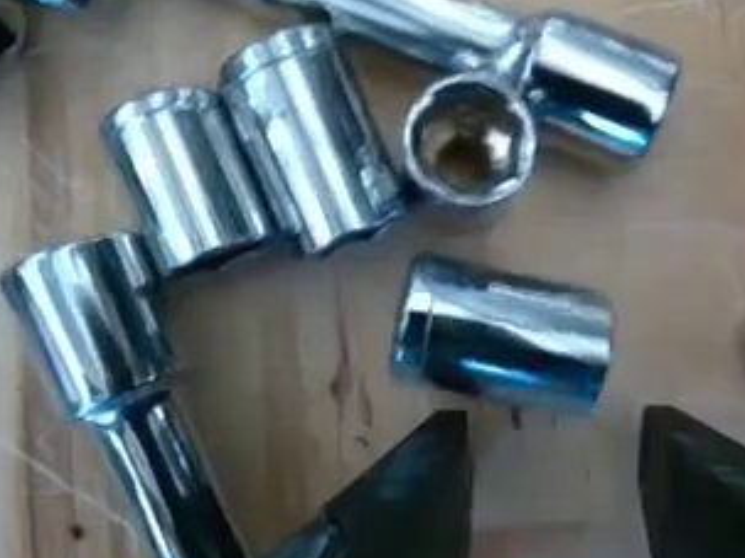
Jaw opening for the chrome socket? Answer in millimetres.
15 mm
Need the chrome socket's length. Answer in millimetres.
25 mm
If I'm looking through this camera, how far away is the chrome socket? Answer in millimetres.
91 mm
